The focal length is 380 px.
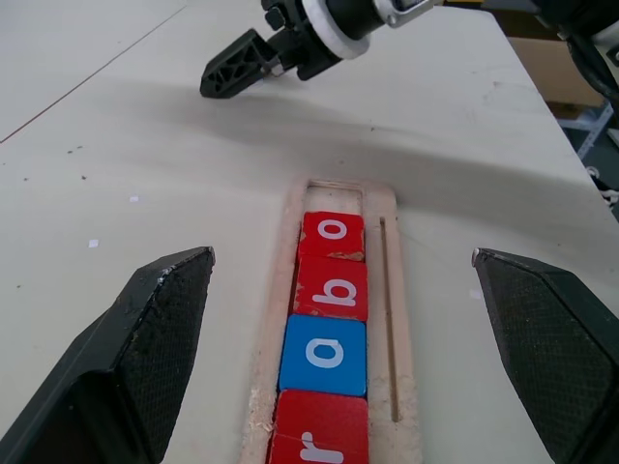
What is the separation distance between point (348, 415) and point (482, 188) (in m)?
0.17

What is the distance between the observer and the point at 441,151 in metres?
0.27

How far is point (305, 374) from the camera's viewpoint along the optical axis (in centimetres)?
13.8

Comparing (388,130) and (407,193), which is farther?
(388,130)

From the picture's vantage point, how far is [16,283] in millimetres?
170

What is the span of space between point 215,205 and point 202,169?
34 millimetres

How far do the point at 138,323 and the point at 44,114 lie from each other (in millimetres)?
275

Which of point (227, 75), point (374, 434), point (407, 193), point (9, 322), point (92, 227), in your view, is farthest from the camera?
point (227, 75)

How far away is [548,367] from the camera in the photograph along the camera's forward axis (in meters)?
0.07

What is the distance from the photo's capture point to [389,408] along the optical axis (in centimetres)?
13.5

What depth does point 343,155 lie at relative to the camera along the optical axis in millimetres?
255

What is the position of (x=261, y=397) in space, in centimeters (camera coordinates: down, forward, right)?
(5.8, 13.6, -1.7)

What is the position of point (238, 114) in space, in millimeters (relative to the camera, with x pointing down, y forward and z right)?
(-89, 279, -52)

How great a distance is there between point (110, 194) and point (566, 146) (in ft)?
1.07

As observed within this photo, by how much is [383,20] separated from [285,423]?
0.741ft

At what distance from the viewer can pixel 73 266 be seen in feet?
0.59

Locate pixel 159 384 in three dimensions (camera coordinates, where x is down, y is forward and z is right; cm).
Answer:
(2.7, 6.9, -2.7)

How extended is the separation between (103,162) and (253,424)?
186 mm

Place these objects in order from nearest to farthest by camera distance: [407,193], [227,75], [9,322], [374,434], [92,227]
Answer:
[374,434] < [9,322] < [92,227] < [407,193] < [227,75]

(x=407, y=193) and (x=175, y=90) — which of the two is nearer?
(x=407, y=193)

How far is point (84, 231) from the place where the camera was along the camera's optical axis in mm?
194

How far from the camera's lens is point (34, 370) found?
0.14 m

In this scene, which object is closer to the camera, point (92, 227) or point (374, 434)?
point (374, 434)
